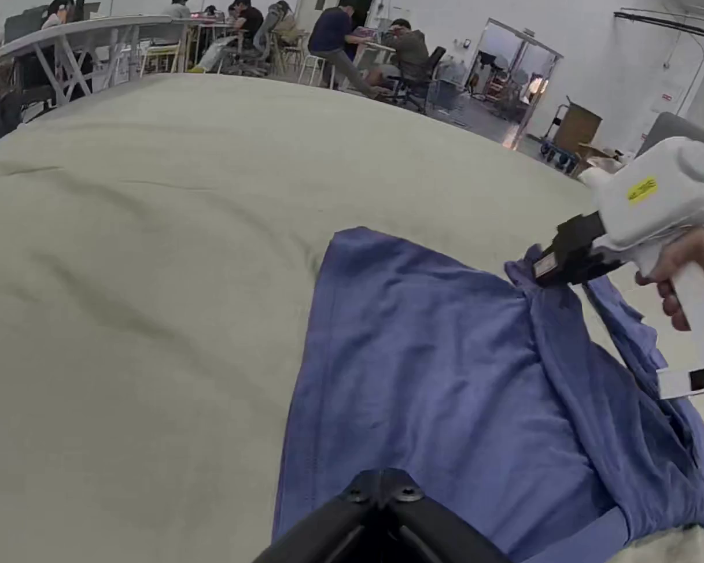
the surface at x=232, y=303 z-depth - 0.23m.
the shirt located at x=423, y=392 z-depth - 0.21m.
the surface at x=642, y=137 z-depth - 5.11m.
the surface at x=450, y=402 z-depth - 0.21m.
